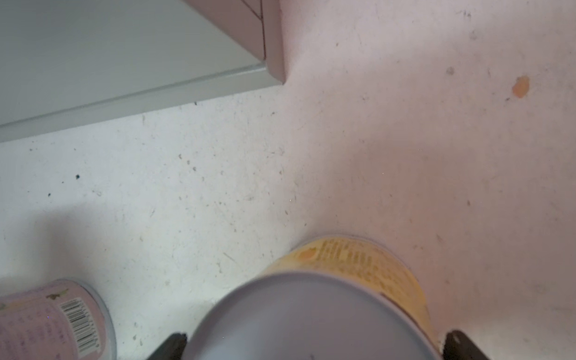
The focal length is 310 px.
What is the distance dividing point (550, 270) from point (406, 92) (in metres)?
0.085

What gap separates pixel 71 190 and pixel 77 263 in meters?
0.042

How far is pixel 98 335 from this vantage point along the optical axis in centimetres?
18.5

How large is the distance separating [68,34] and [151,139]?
0.083 metres

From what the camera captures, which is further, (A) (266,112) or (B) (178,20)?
(A) (266,112)

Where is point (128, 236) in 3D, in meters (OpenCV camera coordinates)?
(-0.090, 0.030, 0.189)

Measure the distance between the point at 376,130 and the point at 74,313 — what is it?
183 mm

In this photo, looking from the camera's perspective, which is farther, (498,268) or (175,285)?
(175,285)

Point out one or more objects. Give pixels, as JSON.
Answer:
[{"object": "yellow-labelled can", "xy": [322, 357]}]

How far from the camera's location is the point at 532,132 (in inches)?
4.42

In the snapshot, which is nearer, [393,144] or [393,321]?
[393,321]

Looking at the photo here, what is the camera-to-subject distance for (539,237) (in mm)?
111

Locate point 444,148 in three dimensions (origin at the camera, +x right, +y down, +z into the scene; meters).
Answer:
(0.065, -0.012, 0.125)

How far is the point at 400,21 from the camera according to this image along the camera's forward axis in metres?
0.132

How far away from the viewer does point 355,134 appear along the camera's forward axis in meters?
0.139

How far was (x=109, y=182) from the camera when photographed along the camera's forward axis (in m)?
0.196

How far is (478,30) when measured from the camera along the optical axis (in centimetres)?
12.0

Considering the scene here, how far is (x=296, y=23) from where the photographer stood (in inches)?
5.92
